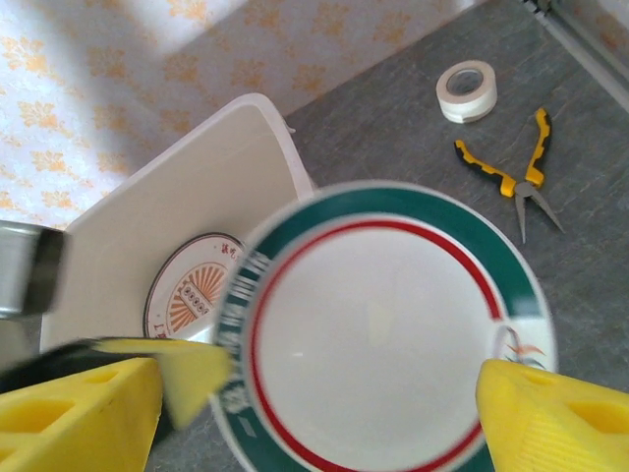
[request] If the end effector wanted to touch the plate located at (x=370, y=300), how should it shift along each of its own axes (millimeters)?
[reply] 28 mm right, 54 mm down, 106 mm forward.
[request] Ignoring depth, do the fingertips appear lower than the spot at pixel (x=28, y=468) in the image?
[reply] No.
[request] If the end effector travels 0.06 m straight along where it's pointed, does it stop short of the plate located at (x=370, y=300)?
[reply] Yes.
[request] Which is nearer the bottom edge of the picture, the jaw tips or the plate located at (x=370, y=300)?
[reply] The jaw tips.
